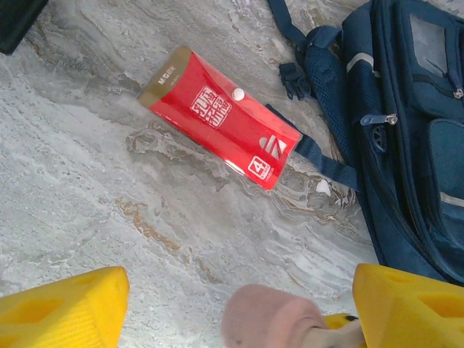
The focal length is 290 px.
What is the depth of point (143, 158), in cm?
26.4
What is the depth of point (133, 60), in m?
0.276
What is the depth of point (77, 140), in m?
0.245
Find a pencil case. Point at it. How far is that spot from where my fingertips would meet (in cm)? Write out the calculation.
Where the fingertips would meet: at (236, 279), depth ≈ 9.3 cm
Pencil case: at (217, 117), depth ≈ 29.0 cm
Forward = object depth − fingertip depth = 29.0 − 9.3 = 19.7 cm
Right of the fingertips ≈ -1.4 cm
Down from the fingertips ≈ -9.2 cm
Straight-line distance = √(forward² + right² + down²) = √(19.7² + (-1.4)² + (-9.2)²) = 21.8 cm
